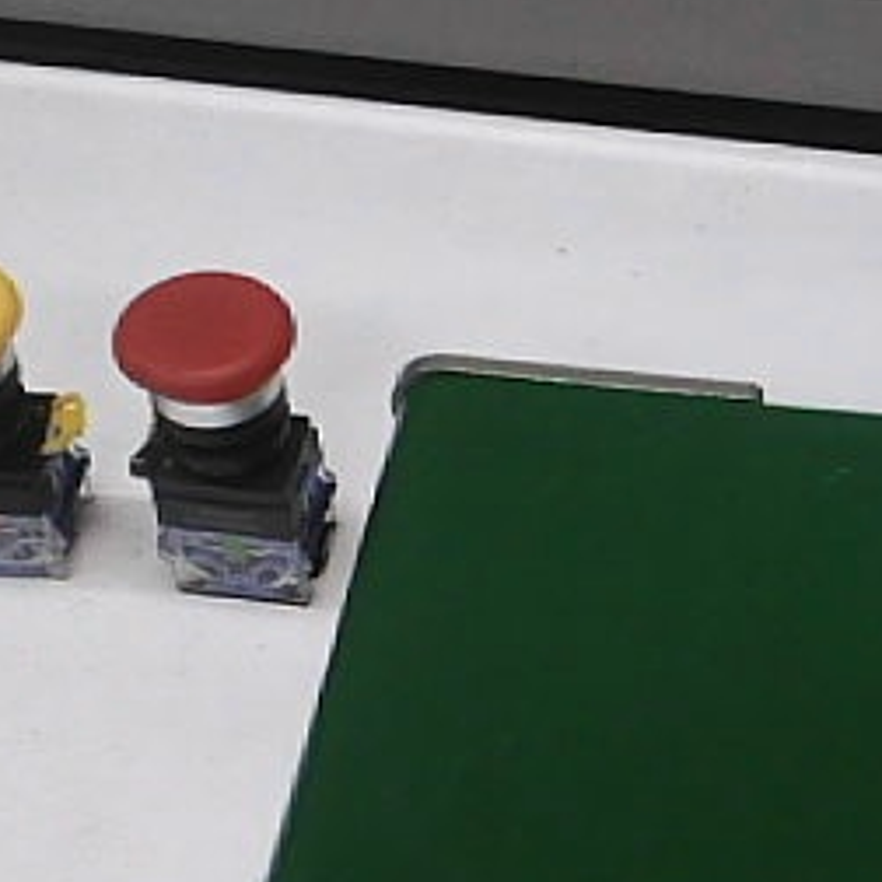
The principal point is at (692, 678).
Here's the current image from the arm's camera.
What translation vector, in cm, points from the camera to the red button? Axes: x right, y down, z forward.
(-10.4, -7.3, 36.8)
